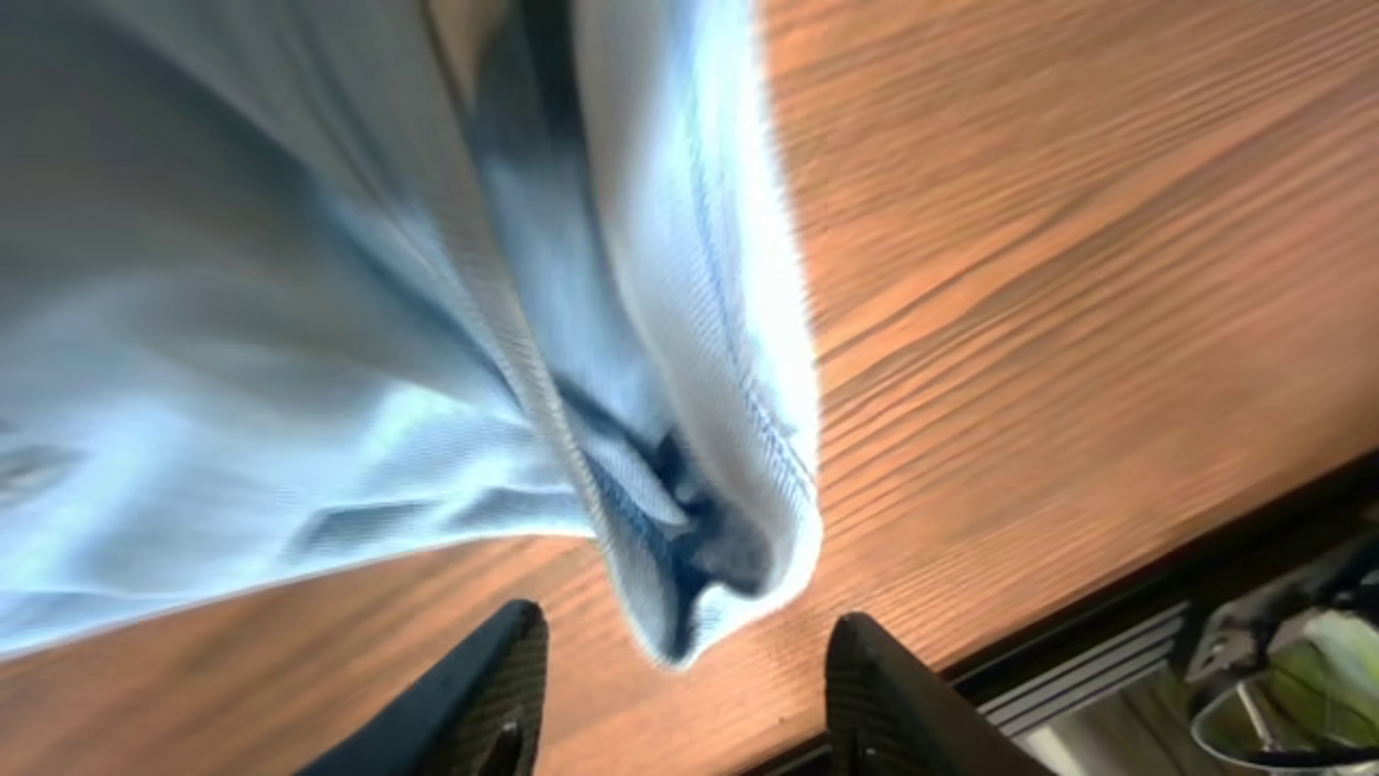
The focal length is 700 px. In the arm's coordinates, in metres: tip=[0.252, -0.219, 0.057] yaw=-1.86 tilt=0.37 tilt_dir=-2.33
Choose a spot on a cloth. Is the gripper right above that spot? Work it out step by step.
Cloth: at (404, 289)
Going straight down, the gripper lands at: (588, 383)
Error right in the picture ≈ -0.030 m
Error up in the picture ≈ 0.025 m
Picture right, in the arm's axes = (cos(yaw), sin(yaw)) = (cos(-1.86), sin(-1.86)) = (-0.285, -0.958)
Picture up, in the arm's axes = (-sin(yaw), cos(yaw)) = (0.958, -0.285)
Move = error right · picture right + error up · picture up = -0.030 · (-0.285, -0.958) + 0.025 · (0.958, -0.285) = (0.033, 0.022) m
Target = tip + move = (0.252, -0.219) + (0.033, 0.022) = (0.285, -0.197) m
Distance to move = √(0.033² + 0.022²) = 0.040 m
Lined up (within 0.02 m)? 0.040 ≥ 0.02, so no
